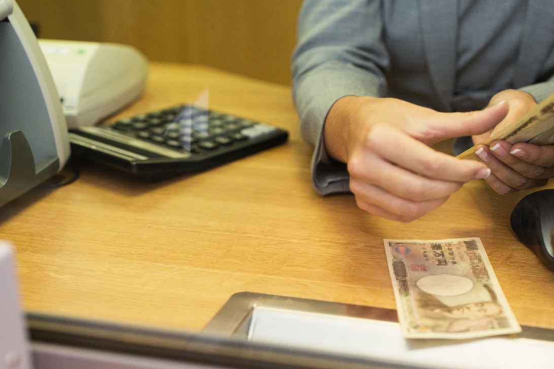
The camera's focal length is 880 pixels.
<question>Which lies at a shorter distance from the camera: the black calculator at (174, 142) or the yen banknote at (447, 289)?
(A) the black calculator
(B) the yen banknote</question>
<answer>B</answer>
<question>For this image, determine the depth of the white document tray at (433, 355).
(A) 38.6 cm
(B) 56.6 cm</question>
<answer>B</answer>
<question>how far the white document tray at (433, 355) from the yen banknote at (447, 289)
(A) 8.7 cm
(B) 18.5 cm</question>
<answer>A</answer>
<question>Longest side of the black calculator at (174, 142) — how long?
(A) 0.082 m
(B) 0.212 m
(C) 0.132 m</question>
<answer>B</answer>
